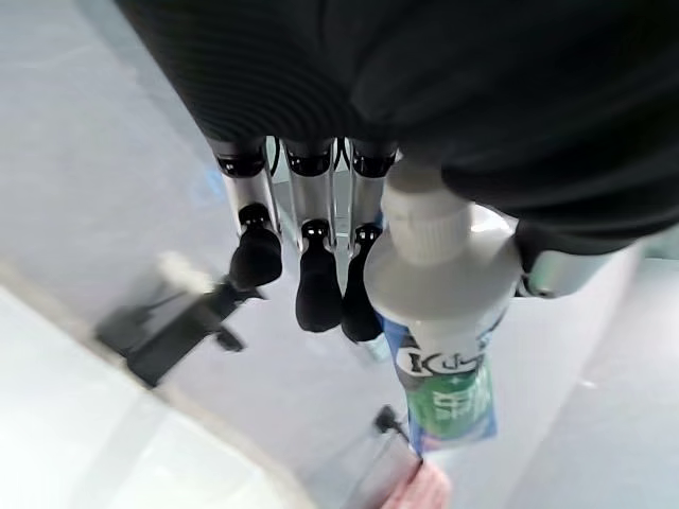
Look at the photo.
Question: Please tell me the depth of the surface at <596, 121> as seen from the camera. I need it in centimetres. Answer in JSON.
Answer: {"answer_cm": 4.6}

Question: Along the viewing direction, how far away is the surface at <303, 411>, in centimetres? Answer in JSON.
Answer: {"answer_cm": 66.4}

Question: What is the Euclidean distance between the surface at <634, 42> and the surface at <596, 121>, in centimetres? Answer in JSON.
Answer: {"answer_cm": 1.0}

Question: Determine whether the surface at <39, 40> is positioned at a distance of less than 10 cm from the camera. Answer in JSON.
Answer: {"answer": false}

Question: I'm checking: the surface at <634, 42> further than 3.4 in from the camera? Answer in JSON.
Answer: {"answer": false}

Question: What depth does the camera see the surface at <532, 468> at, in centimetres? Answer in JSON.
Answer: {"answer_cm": 97.8}

